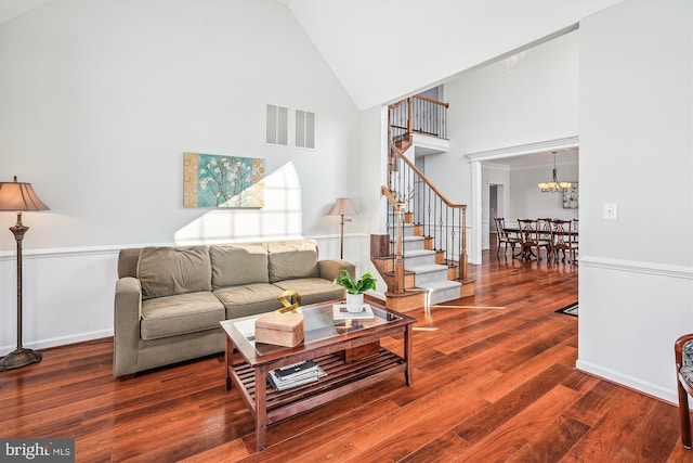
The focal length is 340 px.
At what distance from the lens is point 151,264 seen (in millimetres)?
3016

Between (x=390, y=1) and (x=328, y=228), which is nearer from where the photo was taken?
(x=390, y=1)

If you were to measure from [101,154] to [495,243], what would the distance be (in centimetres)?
1043

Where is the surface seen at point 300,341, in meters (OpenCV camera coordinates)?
(-0.27, 0.64, 1.96)

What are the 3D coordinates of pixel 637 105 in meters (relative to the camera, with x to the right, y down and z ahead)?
(1.93, -0.83, 2.23)

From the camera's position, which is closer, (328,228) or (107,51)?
(107,51)

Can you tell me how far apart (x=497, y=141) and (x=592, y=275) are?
5298 mm

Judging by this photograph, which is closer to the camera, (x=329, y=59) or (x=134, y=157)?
(x=134, y=157)

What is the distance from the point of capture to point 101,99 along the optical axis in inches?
124

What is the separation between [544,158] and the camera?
936 cm

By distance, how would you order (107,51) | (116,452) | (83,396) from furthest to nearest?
(107,51) > (83,396) > (116,452)

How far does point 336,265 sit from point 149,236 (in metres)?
1.94

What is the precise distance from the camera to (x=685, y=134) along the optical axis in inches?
80.4

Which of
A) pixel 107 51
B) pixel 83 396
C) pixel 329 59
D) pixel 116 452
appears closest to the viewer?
pixel 116 452

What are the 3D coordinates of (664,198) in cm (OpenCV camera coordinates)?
(200, -20, 213)

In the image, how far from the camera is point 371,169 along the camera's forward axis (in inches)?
184

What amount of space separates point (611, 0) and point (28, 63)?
4563 millimetres

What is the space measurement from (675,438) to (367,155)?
3.94 meters

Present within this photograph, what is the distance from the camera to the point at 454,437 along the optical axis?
183 centimetres

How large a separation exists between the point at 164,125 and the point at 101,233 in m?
1.23

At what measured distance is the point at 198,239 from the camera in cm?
369

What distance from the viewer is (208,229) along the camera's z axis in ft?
12.3

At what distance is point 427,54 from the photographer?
3543mm
